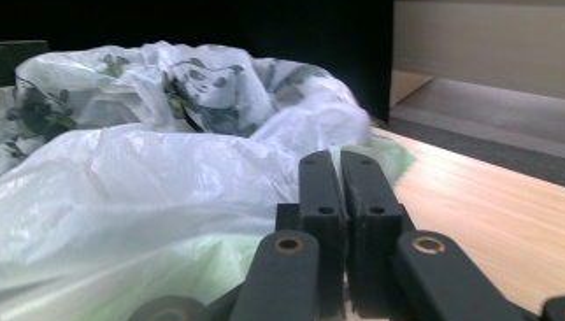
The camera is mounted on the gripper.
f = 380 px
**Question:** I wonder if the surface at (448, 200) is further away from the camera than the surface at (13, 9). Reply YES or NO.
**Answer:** NO

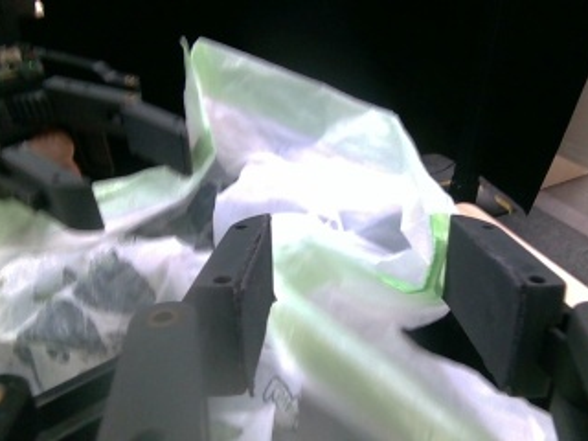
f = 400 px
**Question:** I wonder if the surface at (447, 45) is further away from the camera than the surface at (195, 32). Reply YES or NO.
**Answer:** YES

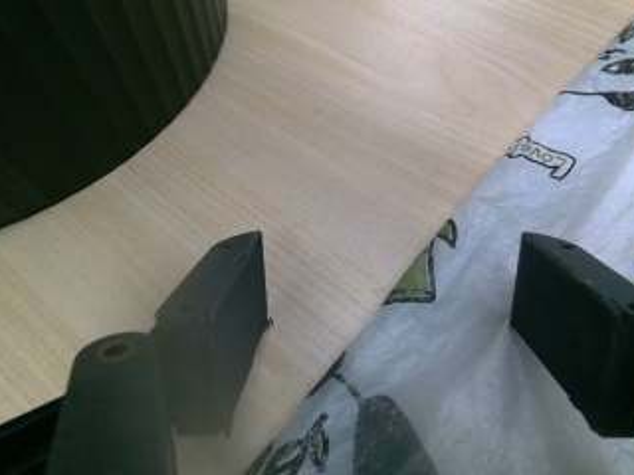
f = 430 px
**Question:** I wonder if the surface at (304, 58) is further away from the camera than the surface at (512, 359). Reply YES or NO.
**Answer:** YES

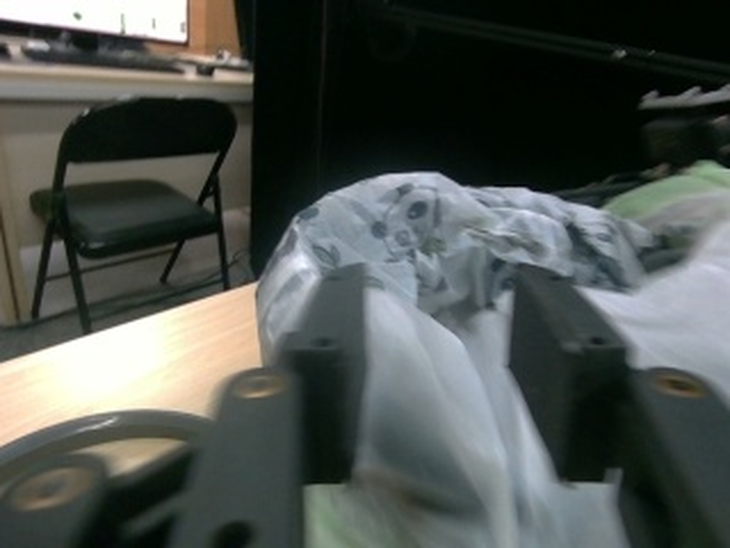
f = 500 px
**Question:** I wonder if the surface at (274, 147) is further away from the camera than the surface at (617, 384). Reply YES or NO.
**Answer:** YES

